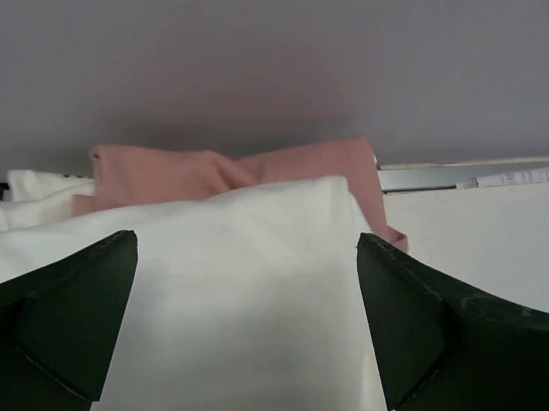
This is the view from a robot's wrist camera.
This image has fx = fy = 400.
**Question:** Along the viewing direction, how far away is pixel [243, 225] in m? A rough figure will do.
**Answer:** 0.21

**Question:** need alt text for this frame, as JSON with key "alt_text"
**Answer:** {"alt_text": "Two dark gripper fingers either side of pieces of fabric lying on a pale surface"}

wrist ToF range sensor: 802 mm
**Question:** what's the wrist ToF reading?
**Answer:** The wrist ToF sensor reads 802 mm.

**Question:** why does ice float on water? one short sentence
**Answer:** Ice floats because it is less dense than liquid water.

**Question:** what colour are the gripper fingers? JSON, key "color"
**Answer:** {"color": "black"}

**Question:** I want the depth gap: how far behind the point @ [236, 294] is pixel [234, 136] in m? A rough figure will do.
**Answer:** 0.09

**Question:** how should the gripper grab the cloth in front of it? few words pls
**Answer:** Pinch a raised fold gently

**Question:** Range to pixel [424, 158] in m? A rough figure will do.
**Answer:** 0.38

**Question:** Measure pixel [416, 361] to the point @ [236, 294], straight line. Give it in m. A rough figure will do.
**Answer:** 0.13

